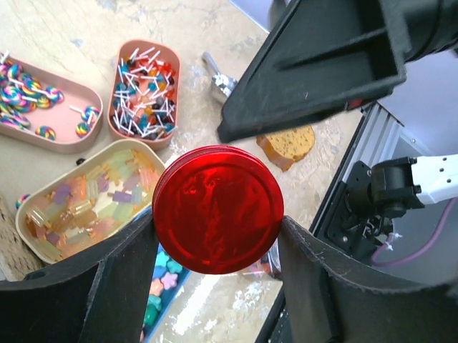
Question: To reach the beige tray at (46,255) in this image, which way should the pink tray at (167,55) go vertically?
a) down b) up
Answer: a

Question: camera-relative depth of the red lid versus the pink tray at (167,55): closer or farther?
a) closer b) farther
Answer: a

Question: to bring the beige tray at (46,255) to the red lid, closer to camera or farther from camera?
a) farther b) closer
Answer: b

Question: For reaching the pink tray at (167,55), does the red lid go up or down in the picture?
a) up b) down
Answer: a

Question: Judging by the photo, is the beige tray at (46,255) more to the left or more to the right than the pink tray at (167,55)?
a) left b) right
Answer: a

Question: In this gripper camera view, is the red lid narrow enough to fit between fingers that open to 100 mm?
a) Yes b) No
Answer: a

